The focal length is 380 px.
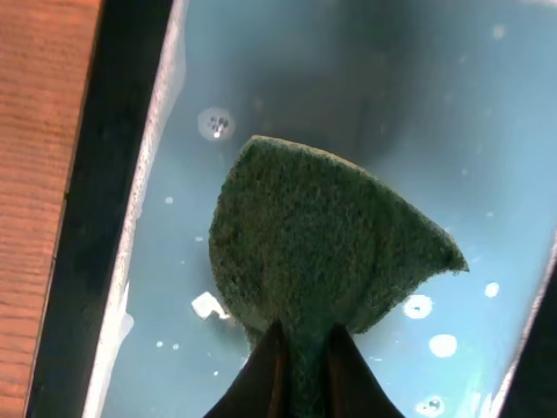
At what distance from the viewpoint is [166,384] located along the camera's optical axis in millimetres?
167

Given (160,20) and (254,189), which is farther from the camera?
(160,20)

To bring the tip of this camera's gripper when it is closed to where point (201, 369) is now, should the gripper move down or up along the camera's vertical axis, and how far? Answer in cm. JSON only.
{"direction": "down", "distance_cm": 3.6}

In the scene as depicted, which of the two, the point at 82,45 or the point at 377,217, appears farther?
the point at 82,45

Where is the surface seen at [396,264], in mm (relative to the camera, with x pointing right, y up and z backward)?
(28, -13, -89)

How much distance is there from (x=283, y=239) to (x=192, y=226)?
0.08 m

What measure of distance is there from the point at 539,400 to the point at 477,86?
0.451 feet

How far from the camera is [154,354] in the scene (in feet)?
0.54

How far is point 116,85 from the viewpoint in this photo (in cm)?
14.7

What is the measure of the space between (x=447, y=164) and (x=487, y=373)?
0.10 m

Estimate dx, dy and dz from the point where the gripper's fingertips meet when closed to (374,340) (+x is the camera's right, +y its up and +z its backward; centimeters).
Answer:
(3.6, -2.3, -6.5)

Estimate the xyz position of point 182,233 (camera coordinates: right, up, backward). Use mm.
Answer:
(-38, -10, -156)

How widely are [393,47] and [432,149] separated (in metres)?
0.04

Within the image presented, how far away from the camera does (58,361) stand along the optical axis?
16.6 centimetres

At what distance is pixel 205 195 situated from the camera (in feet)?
0.50

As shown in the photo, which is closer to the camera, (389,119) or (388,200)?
(388,200)

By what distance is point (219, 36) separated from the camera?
14.3 centimetres

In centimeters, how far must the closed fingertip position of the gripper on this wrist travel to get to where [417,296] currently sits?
8.1

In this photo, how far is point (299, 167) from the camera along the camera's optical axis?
0.290ft

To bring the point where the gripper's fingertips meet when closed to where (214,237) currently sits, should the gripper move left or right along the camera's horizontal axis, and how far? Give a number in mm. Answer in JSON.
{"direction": "left", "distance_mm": 22}

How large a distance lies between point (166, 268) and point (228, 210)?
7.6 centimetres

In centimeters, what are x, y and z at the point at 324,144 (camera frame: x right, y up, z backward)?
(1.8, 2.5, -14.8)

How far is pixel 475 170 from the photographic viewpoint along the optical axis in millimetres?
147

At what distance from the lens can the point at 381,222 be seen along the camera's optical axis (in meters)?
0.09

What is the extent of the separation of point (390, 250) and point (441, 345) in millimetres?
98
